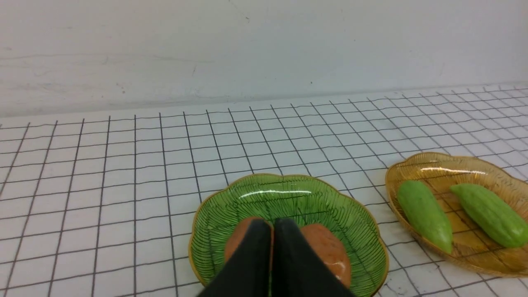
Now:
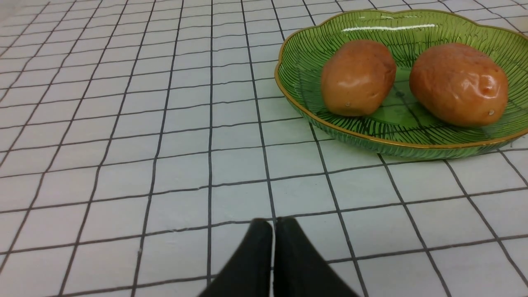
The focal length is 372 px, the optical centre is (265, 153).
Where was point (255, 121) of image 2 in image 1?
[173, 285]
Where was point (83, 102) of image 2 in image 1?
[16, 266]
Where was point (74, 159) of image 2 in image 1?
out of view
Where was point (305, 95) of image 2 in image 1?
[213, 258]
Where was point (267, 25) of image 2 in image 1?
[184, 170]
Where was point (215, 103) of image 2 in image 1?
[139, 265]
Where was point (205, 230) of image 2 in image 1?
out of view
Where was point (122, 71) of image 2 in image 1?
[52, 226]
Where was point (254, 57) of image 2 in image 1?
[172, 208]
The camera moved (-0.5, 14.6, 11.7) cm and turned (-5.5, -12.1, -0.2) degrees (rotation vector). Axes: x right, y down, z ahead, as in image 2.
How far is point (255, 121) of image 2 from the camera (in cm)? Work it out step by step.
Match in image 1: (173, 285)
Lens distortion: small
Corrected for the turn = (173, 285) rotated by (5.5, 12.1, 0.2) degrees = (254, 243)
Parallax in y = 243 - 121 = 122 px
Pixels from centre = 243 - 153 = 90 px
Depth = (focal length · move down - pixels from centre · move ahead) / parallax = (372 · 14.6 - 90 · 11.7) / 122 = (5431.2 - 1053) / 122 = 4378.2 / 122 = 35.9 cm
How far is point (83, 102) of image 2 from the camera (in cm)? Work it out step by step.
Match in image 1: (16, 266)
Lens distortion: small
Corrected for the turn = (16, 266) rotated by (5.5, 12.1, 0.2) degrees = (121, 218)
Parallax in y = 218 - 102 = 116 px
Pixels from centre = 218 - 153 = 65 px
Depth = (focal length · move down - pixels from centre · move ahead) / parallax = (372 · 14.6 - 65 · 11.7) / 116 = (5431.2 - 760.5) / 116 = 4670.7 / 116 = 40.3 cm
